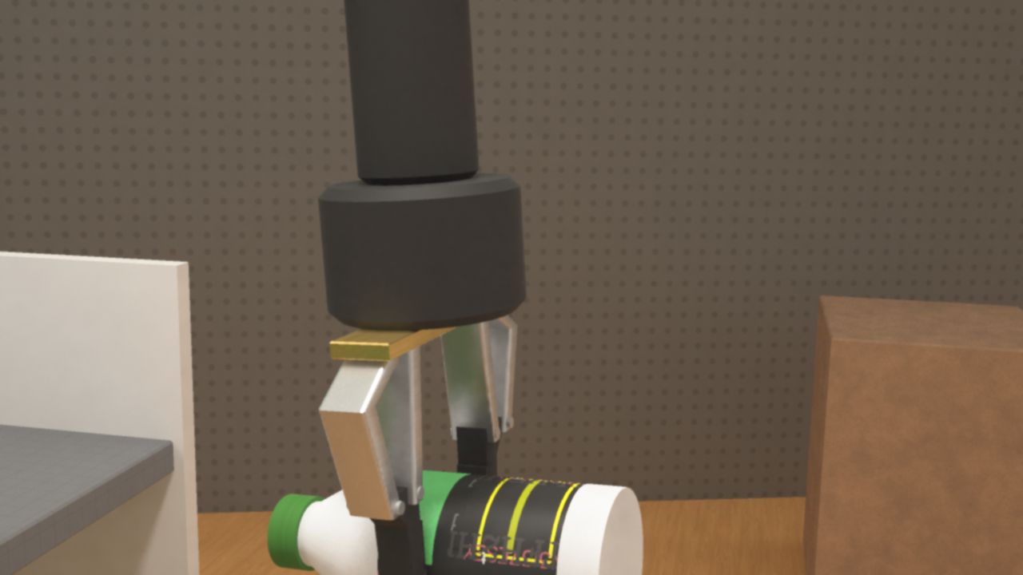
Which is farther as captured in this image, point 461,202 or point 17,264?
point 17,264

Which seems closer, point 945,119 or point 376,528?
point 376,528

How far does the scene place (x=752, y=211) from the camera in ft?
9.916

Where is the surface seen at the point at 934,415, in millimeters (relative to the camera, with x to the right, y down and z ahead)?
(866, 263, 2261)

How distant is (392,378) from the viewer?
385 millimetres

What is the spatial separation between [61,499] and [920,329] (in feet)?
6.449

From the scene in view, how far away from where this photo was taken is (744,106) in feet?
9.736

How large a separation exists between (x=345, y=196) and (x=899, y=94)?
2.900m

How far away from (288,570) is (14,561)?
76.43 inches

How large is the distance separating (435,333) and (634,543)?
112 millimetres

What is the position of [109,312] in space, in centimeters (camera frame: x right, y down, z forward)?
(-35.6, 2.2, 98.0)

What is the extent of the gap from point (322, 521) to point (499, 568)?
8.1 centimetres

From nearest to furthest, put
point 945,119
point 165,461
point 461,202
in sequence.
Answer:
point 461,202 → point 165,461 → point 945,119

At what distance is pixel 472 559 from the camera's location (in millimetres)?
394

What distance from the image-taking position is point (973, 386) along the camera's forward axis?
223.4 cm

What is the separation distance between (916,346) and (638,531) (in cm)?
198.0

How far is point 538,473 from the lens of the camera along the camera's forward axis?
308.6cm

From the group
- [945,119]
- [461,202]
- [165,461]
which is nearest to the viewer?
[461,202]

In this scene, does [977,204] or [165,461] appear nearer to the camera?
[165,461]

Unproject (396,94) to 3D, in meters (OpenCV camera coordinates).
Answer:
(-0.039, -0.066, 0.379)

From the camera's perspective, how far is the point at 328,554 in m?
0.424

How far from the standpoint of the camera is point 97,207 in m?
2.818

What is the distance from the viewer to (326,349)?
9.688ft
